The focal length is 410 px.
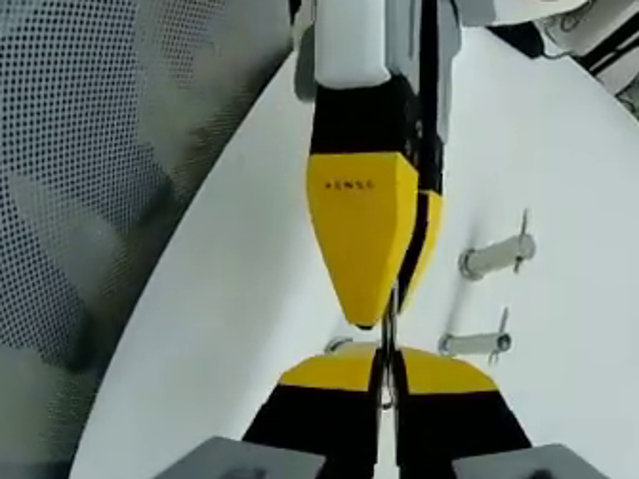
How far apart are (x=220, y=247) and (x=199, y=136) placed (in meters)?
0.087

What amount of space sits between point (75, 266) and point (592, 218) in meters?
0.485

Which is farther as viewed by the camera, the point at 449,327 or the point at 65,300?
the point at 449,327

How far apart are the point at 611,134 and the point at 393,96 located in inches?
20.68

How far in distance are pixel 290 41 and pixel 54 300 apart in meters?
0.270

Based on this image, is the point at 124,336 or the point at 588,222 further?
the point at 588,222

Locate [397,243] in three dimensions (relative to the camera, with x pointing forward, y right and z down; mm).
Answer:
(102, 20, 1)

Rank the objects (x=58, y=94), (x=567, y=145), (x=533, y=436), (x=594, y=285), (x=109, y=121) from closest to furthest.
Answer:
(x=58, y=94) < (x=109, y=121) < (x=533, y=436) < (x=594, y=285) < (x=567, y=145)

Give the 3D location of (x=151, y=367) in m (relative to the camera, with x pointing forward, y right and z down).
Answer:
(0.223, -0.102, 0.080)

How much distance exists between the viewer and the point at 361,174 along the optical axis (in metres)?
0.101

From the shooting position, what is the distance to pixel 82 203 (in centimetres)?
21.4

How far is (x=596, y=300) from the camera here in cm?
35.0

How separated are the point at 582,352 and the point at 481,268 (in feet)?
0.545

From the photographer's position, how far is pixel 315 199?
0.107 meters

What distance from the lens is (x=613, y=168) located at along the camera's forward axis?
1.379ft

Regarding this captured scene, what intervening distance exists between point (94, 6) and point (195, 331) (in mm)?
191

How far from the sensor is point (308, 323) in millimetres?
260

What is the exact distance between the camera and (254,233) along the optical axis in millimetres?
263

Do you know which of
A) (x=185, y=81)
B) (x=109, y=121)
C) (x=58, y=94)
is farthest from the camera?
(x=185, y=81)

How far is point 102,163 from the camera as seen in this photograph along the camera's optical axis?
217 mm

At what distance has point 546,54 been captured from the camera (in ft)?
1.428

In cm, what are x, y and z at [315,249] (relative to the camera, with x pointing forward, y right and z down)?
(27.4, -0.3, 0.6)

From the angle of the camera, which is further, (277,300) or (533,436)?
(533,436)
